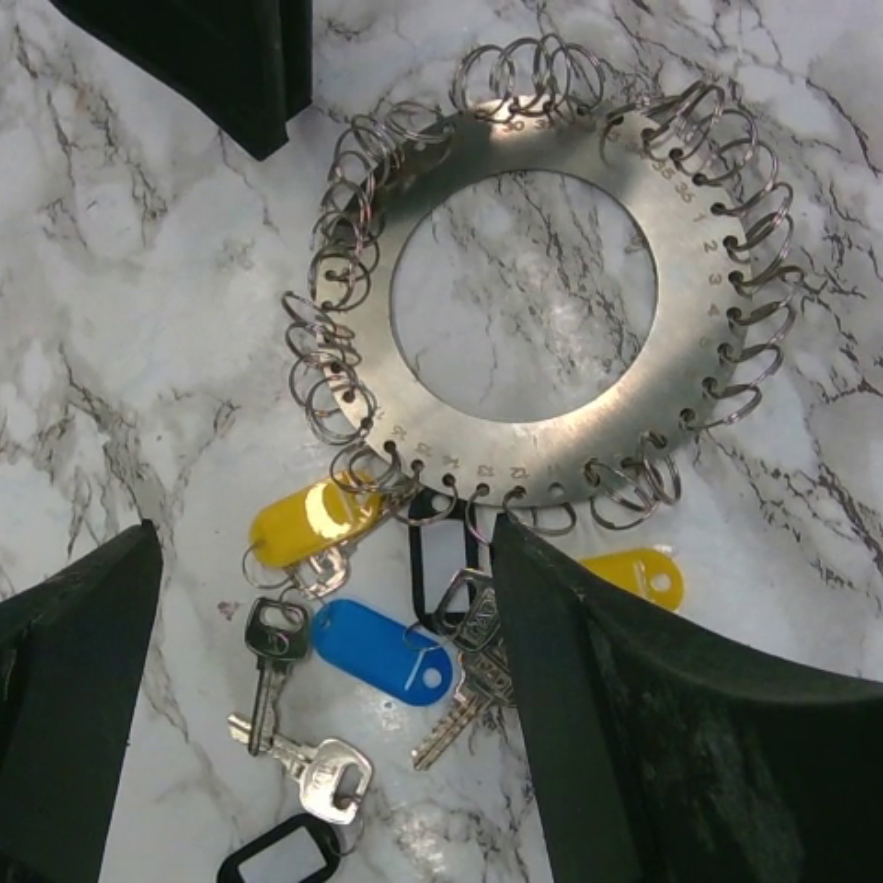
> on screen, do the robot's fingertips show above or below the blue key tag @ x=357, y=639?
The robot's fingertips appear above the blue key tag @ x=357, y=639 in the picture.
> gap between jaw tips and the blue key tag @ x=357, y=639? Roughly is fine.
About 98 mm.
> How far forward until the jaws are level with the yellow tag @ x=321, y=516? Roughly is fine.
The yellow tag @ x=321, y=516 is 59 mm ahead.
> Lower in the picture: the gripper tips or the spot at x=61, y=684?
The spot at x=61, y=684 is lower in the picture.
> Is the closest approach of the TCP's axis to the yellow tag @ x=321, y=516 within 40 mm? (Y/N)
N
